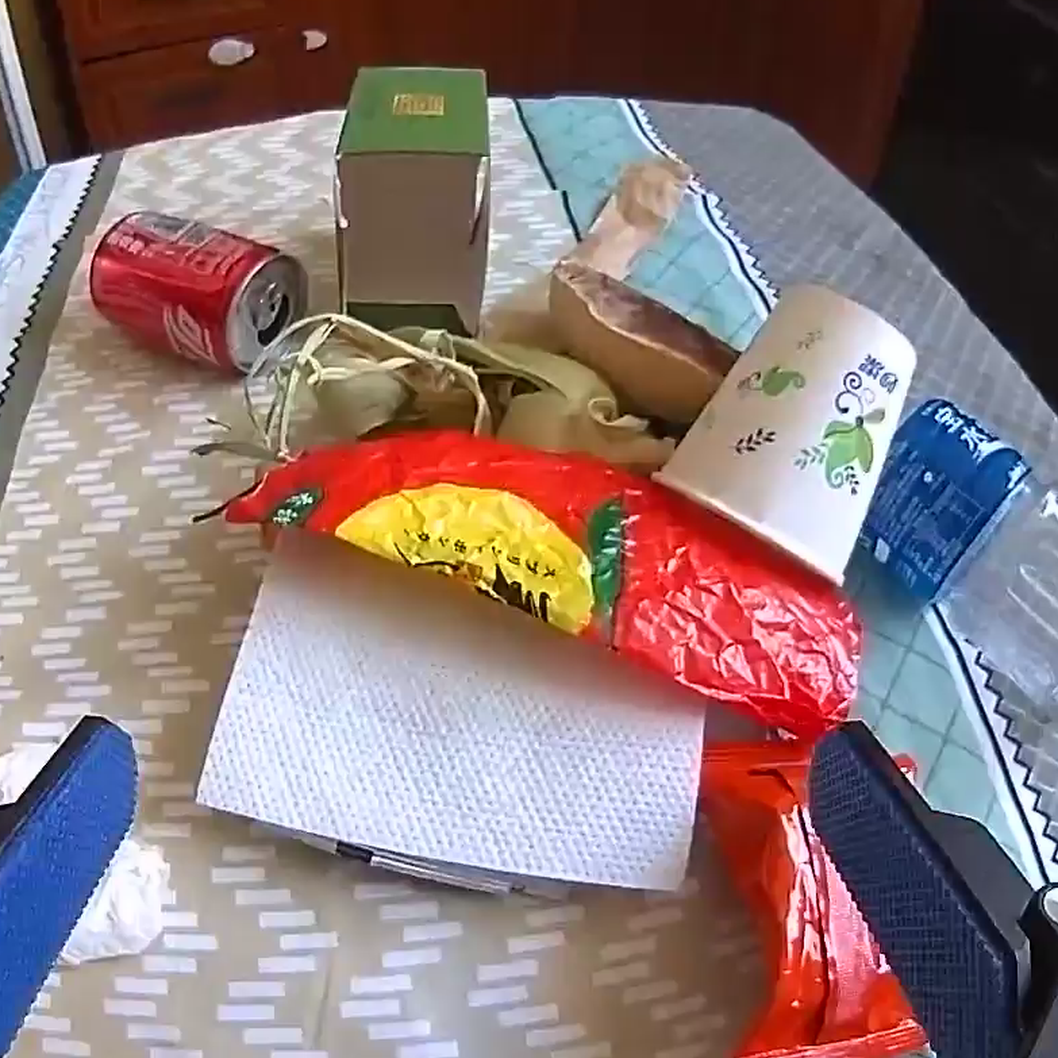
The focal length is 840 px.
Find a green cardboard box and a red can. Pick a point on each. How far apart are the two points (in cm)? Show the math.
Green cardboard box: at (411, 168), depth ≈ 30.0 cm
Red can: at (193, 291), depth ≈ 32.2 cm
Difference in the image plane ≈ 10.0 cm
Depth difference = 32.2 - 30.0 = 2.2 cm
Total distance = √(difference in the image plane² + depth difference²) = √(10.0² + 2.2²) = 10.2 cm
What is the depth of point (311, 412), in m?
0.296
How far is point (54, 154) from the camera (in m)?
1.195
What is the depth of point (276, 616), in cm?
24.1
